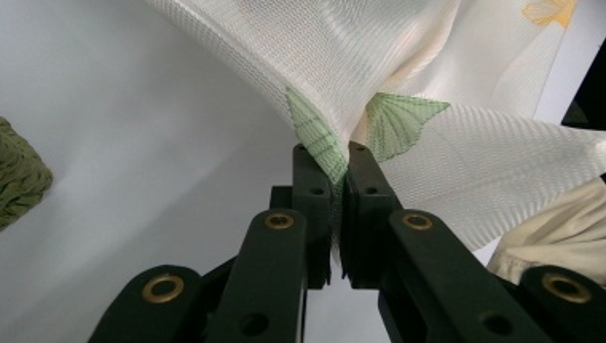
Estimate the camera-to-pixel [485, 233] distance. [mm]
Maybe 114 mm.

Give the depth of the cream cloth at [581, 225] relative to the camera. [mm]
About 286 mm.

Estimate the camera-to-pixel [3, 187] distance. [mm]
86 mm from the camera.

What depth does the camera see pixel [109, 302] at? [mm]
Looks like 108 mm.

